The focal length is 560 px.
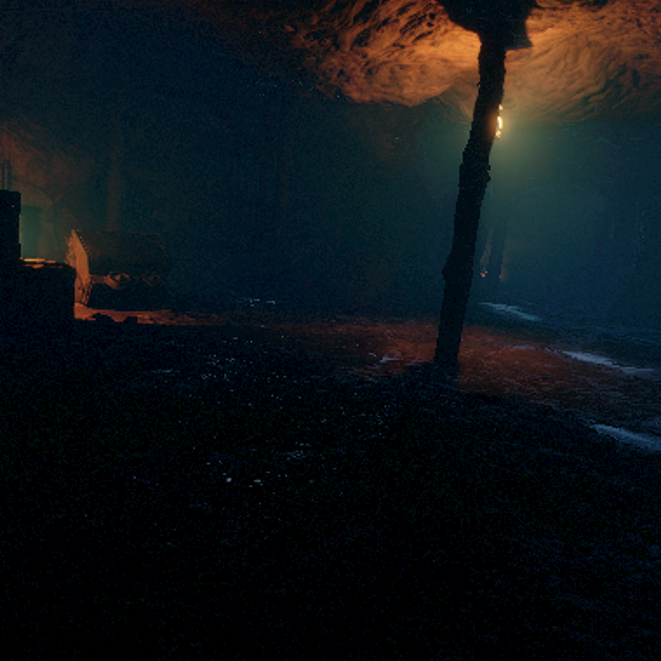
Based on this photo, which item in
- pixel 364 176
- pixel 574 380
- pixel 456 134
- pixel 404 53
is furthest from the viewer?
pixel 456 134

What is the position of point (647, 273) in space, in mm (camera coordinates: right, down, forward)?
(9629, -1700, 16529)

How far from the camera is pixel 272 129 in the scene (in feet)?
40.8

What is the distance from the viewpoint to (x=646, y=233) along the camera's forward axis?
1684 cm

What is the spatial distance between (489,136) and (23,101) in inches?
369

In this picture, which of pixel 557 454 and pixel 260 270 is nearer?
pixel 557 454

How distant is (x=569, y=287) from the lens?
24503mm

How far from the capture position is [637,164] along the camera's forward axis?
53.3ft

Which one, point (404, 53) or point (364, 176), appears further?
point (364, 176)

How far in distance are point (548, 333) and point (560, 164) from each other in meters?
7.43

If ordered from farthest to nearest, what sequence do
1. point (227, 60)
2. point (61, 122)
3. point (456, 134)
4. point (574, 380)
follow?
1. point (456, 134)
2. point (61, 122)
3. point (227, 60)
4. point (574, 380)

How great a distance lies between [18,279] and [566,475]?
6.76 m

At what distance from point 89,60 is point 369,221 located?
7306 mm

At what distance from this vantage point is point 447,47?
918 cm

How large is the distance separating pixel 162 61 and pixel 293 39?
5056mm

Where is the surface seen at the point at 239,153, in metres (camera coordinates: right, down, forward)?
(-2.00, -3.89, 12.60)

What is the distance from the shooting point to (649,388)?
7940mm

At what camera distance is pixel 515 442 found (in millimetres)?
4808

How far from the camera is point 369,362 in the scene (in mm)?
7903

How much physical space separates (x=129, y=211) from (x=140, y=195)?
0.46m

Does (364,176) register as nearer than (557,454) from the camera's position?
No

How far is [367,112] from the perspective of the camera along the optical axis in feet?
42.6

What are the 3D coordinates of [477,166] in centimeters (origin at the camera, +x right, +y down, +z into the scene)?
(208, -231, 786)
